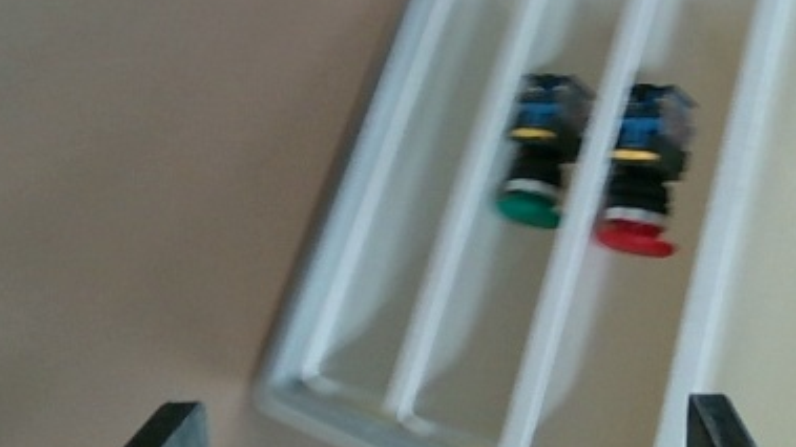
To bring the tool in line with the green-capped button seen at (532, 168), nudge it right.
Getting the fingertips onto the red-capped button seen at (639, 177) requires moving 74 mm to the right, 12 mm up and 216 mm forward.
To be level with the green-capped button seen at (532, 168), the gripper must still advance 251 mm.
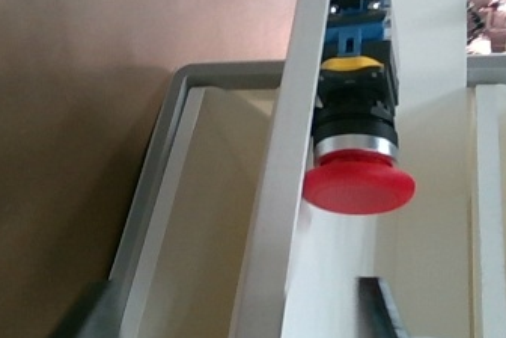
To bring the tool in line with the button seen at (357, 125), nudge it right.
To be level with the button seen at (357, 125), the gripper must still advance 49 mm.
